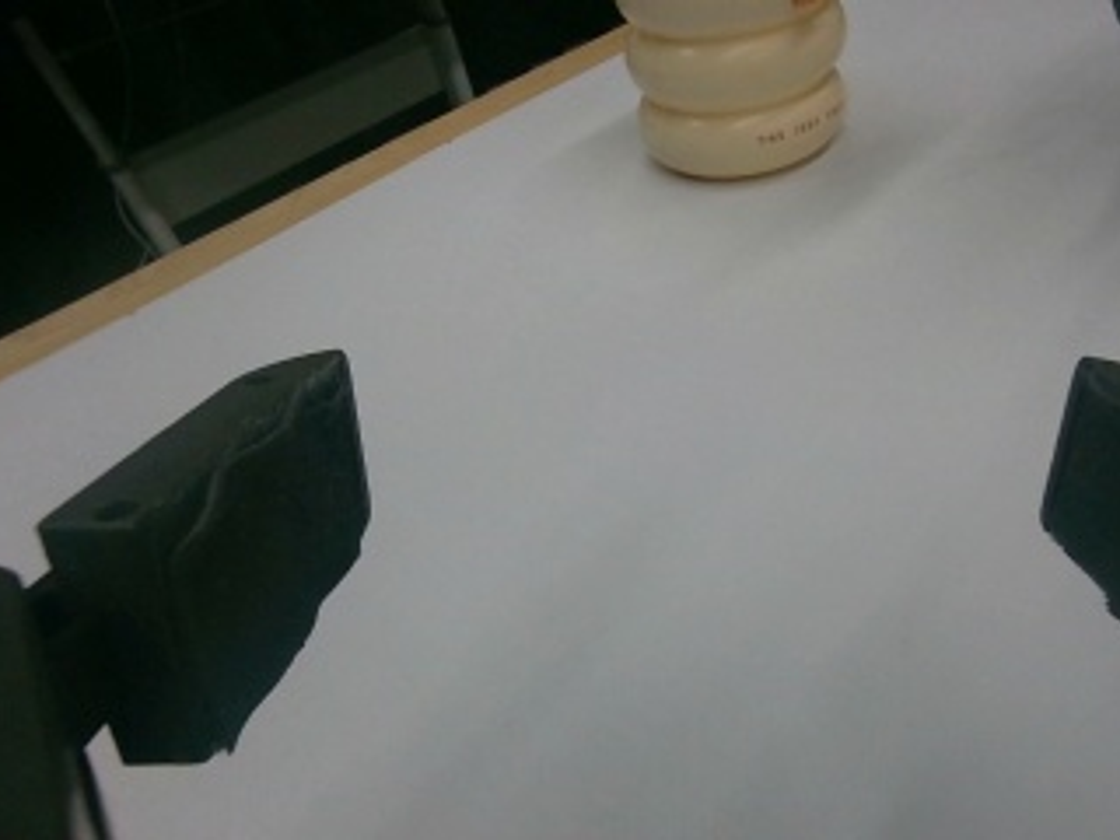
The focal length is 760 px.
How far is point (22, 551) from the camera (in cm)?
25.9
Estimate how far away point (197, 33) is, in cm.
154.9
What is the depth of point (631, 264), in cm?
33.1
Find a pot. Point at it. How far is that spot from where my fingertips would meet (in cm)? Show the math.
Where the fingertips would meet: pixel (719, 433), depth: about 11.2 cm
Pot: pixel (733, 89), depth: about 33.2 cm
Ahead = object depth - fingertip depth = 33.2 - 11.2 = 22.0 cm
Right of the fingertips: about 2.6 cm
Down from the fingertips: about -14.7 cm
Distance = sqrt(ahead^2 + right^2 + down^2) = sqrt(22.0^2 + 2.6^2 + (-14.7)^2) = 26.6 cm
